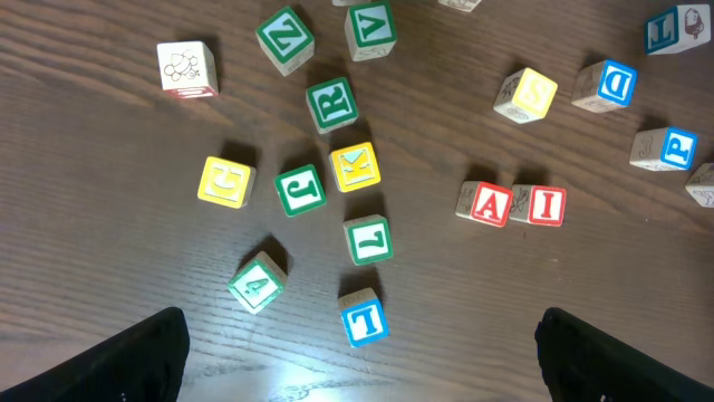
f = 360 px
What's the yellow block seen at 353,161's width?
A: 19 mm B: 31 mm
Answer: B
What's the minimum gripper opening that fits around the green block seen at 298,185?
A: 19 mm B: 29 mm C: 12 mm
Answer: B
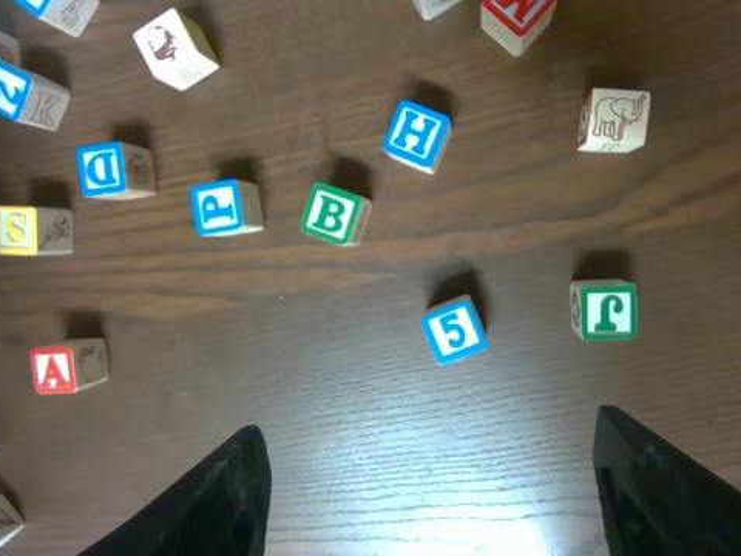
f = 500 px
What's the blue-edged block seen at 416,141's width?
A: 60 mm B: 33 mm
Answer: B
